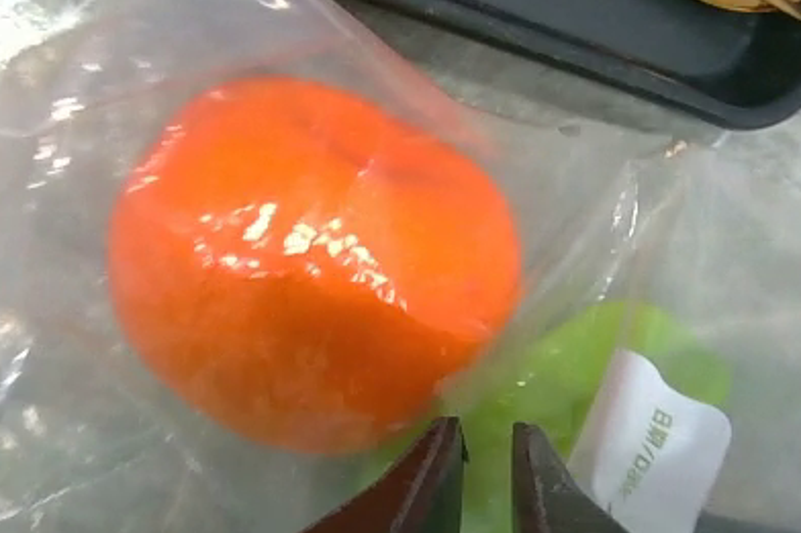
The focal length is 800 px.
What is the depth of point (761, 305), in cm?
26.4
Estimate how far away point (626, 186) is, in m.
0.23
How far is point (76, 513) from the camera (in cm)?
17.5
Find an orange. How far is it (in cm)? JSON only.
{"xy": [313, 258], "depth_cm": 14.8}
